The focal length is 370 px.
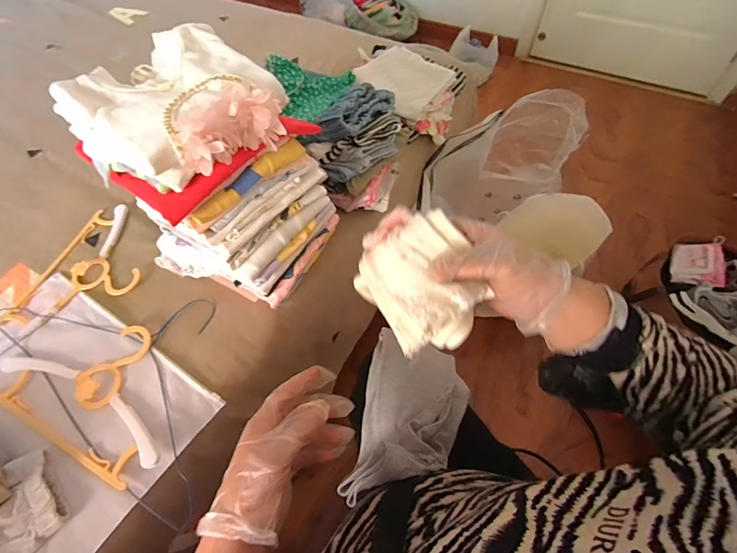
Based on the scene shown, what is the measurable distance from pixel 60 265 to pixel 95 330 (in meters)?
0.160

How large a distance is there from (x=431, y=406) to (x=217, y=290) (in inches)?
13.68

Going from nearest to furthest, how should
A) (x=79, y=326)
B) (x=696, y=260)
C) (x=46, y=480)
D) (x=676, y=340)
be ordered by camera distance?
(x=676, y=340) < (x=46, y=480) < (x=79, y=326) < (x=696, y=260)

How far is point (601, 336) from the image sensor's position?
335 millimetres

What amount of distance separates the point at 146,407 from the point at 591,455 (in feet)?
3.084

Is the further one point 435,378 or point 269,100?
point 435,378

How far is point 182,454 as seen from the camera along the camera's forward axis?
460 mm

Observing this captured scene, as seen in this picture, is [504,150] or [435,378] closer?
[435,378]

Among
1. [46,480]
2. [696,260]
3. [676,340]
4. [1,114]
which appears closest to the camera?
[676,340]

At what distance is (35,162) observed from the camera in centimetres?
71.5

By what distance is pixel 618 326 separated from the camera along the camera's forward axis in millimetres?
340

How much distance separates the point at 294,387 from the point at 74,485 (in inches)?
10.93

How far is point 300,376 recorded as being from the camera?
406 mm

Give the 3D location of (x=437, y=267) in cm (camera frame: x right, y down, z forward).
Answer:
(6.3, -0.9, 33.8)

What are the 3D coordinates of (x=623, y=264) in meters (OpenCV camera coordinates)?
(0.854, -0.041, 1.246)

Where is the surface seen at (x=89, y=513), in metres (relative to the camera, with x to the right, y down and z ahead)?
(-0.306, 0.260, 0.409)

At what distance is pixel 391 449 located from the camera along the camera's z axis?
0.445m

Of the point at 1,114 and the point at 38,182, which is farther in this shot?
the point at 1,114

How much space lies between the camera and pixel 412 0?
2.322m

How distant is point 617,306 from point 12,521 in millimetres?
646

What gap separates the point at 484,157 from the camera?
3.081 ft

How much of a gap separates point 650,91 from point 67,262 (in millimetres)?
2187

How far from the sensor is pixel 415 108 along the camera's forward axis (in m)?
0.717
